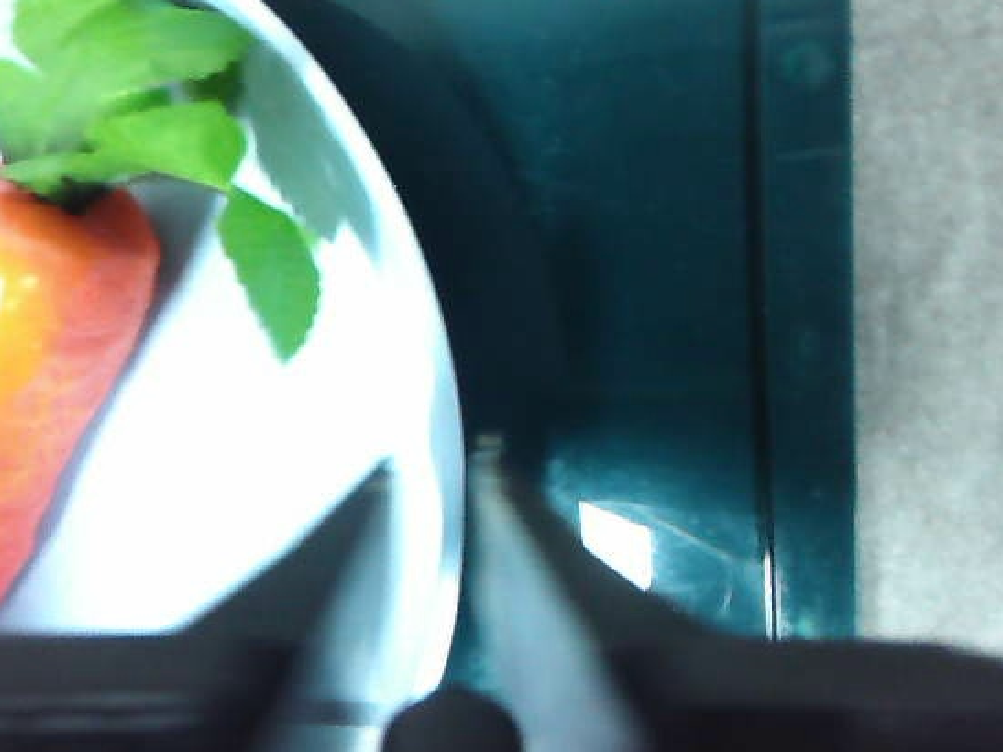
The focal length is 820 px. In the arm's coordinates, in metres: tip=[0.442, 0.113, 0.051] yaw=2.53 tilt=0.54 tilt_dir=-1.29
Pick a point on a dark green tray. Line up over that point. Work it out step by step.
Dark green tray: pixel (617, 55)
Spot straight below the gripper: (444, 513)
Offset right in the picture ≈ 0.020 m
Offset up in the picture ≈ 0.070 m
Picture right, in the arm's axes = (cos(yaw), sin(yaw)) = (cos(2.53), sin(2.53)) = (-0.819, 0.574)
Picture up, in the arm's axes = (-sin(yaw), cos(yaw)) = (-0.574, -0.819)
Move = offset right · picture right + offset up · picture up = 0.020 · (-0.819, 0.574) + 0.070 · (-0.574, -0.819) = (-0.057, -0.046) m
Goal = tip + move = (0.442, 0.113) + (-0.057, -0.046) = (0.385, 0.067) m
Length of the move = √((-0.057)² + (-0.046)²) = 0.073 m
Lined up before moving (within 0.02 m)? 0.073 ≥ 0.02, so no
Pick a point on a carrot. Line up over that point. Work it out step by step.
Carrot: pixel (26, 294)
Spot straight below the gripper: (444, 513)
Offset right in the picture ≈ -0.068 m
Offset up in the picture ≈ 0.031 m
Picture right, in the arm's axes = (cos(yaw), sin(yaw)) = (cos(2.53), sin(2.53)) = (-0.819, 0.574)
Picture up, in the arm's axes = (-sin(yaw), cos(yaw)) = (-0.574, -0.819)
Move = offset right · picture right + offset up · picture up = -0.068 · (-0.819, 0.574) + 0.031 · (-0.574, -0.819) = (0.038, -0.064) m
Goal = tip + move = (0.442, 0.113) + (0.038, -0.064) = (0.480, 0.049) m
Length of the move = √(0.038² + (-0.064)²) = 0.074 m
Lined up before moving (within 0.02 m)? 0.074 ≥ 0.02, so no
